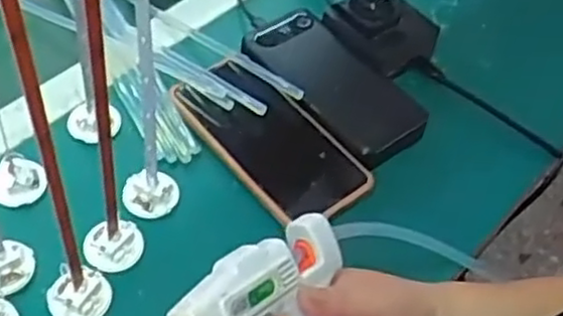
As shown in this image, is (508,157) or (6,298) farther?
(508,157)

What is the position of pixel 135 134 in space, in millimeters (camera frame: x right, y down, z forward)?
(-113, -18, 573)

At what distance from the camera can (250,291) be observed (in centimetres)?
36.9

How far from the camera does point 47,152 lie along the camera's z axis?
1.198 ft

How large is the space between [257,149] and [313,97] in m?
0.063

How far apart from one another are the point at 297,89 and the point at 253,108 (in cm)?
3.8

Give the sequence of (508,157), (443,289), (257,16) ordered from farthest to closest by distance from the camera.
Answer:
(257,16), (508,157), (443,289)

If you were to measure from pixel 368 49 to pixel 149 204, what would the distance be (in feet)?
0.730

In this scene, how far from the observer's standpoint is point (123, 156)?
0.574m

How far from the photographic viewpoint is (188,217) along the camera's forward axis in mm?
530

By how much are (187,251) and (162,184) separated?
0.050m

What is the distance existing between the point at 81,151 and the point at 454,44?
1.076 ft

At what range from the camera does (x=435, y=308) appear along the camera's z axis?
43.6 cm

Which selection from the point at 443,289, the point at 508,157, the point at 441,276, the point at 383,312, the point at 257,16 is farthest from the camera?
the point at 257,16

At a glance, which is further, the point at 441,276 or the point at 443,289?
the point at 441,276

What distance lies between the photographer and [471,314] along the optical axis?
17.46 inches

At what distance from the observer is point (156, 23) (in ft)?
2.117

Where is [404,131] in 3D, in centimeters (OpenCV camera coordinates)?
(9.3, -2.0, 56.5)

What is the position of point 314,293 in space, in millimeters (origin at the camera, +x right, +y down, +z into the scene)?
(17, 70, 385)

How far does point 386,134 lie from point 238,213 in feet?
0.413

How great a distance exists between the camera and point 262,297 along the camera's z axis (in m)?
0.373

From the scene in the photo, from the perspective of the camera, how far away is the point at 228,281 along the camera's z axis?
0.364 meters

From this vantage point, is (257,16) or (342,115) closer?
(342,115)
